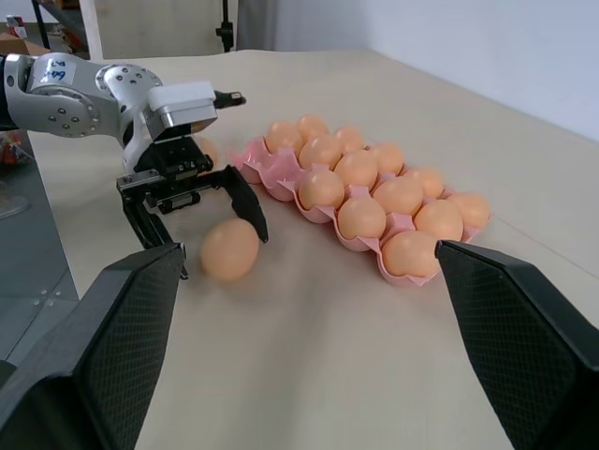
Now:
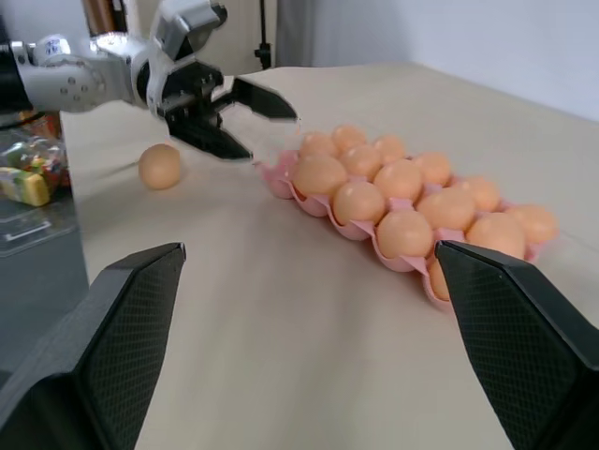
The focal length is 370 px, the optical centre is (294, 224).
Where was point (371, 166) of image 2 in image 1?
[332, 155]
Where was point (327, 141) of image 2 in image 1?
[292, 129]
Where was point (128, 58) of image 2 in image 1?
moved
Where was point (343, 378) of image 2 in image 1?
[309, 343]
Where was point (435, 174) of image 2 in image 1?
[389, 164]
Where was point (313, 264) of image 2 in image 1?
[279, 245]
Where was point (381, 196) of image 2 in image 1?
[342, 183]
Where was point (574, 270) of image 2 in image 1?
[502, 249]
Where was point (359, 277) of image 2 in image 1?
[322, 256]
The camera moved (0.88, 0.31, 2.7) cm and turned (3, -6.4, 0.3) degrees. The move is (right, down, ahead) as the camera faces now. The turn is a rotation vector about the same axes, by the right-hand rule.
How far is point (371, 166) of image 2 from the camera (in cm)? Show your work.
Match in image 1: (332, 155)
Lens distortion: small
With the camera's turn undone = (332, 155) rotated by (-3, 6.4, -0.3) degrees = (374, 174)
Shift in y = 174 - 166 = 8 px, too small to triangulate
Depth by eye: about 34.2 cm
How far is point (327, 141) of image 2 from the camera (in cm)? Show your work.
Match in image 1: (292, 129)
Lens distortion: small
With the camera's turn undone = (292, 129) rotated by (-3, 6.4, -0.3) degrees = (333, 149)
Shift in y = 149 - 141 = 8 px, too small to triangulate
Depth by eye: about 36.7 cm
